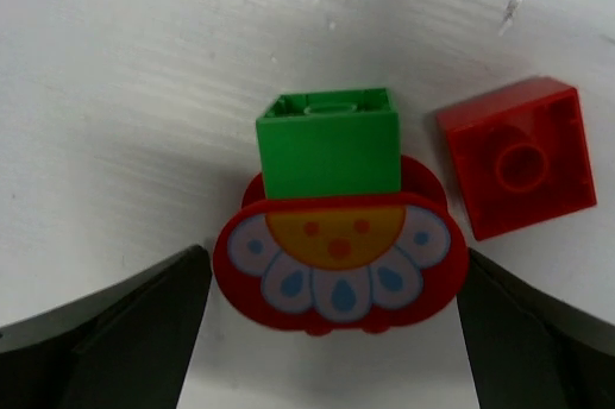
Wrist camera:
the red lego at pixel (515, 138) span across (millimetres) ... 31
width of the green brick at pixel (328, 144) in scene (millimetres) ... 31
the green brick at pixel (328, 144) z-depth (millimetres) ... 104
